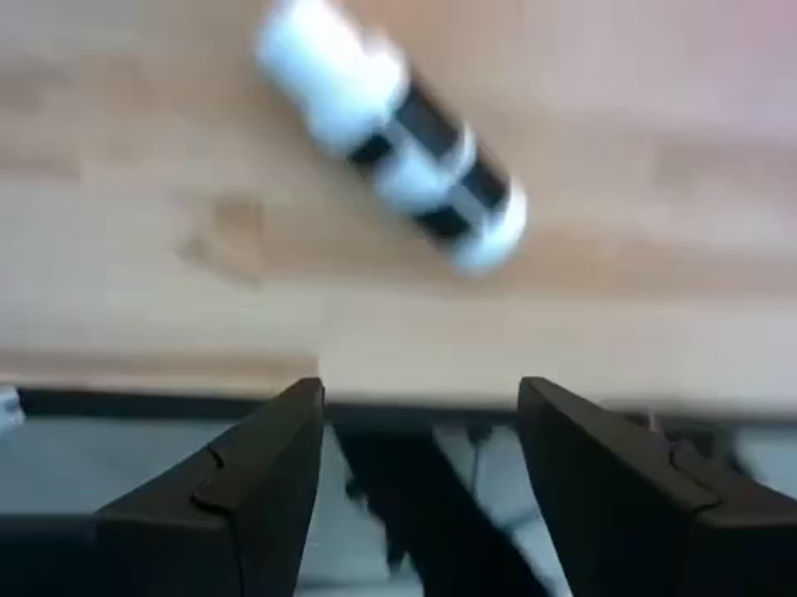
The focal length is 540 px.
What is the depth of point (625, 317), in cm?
24.7
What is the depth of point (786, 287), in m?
0.25
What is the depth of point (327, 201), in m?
0.20
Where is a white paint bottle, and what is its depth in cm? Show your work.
Position in the image: (381, 125)
Endpoints: (355, 164), (430, 96)
Span in the image = √((430 − 355)² + (164 − 96)²) = 101 px
True span ≈ 2.9 cm
Depth = focal length × true span ÷ span in the image = 540 × 2.9 ÷ 101 = 15.5 cm
